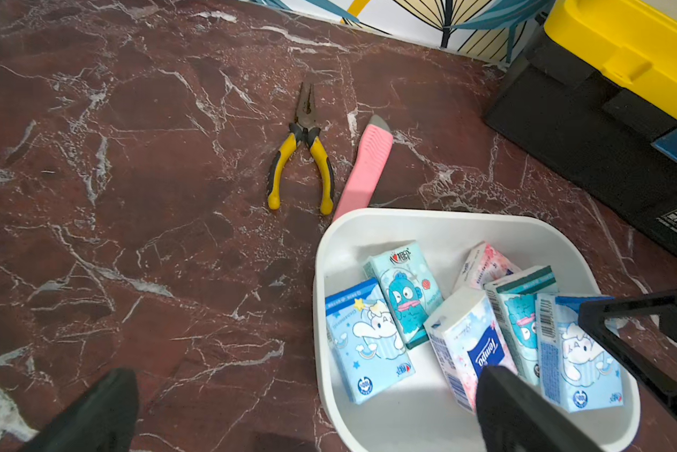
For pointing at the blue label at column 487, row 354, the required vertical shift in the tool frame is down.
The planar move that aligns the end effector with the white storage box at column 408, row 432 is 7.8 centimeters right and 19.7 centimeters down.
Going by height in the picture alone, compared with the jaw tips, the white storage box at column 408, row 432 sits lower.
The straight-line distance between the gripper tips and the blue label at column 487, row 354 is 24.1 centimeters.
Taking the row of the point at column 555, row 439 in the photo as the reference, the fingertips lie above it.
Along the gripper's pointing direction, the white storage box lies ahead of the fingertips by 10.0 centimeters.
